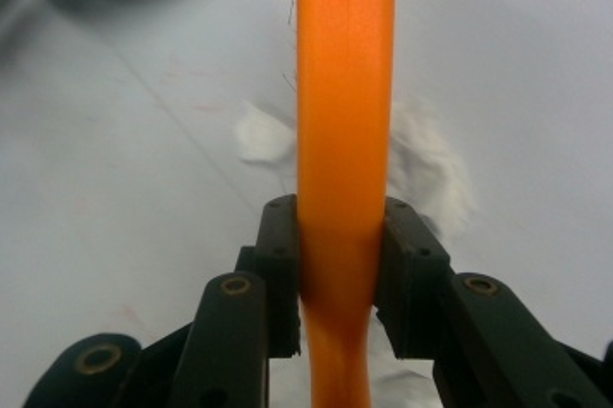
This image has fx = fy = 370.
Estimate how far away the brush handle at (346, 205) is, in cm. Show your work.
Physical size ≈ 2.1 cm
Edge pixels: (297, 205), (383, 205)
Size in the image = 383 - 297 = 86 px
Depth = focal length × physical size / size in the image = 370 × 2.1 / 86 = 9.0 cm
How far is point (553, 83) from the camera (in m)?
0.173
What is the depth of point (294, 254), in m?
0.078
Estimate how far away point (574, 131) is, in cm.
16.7
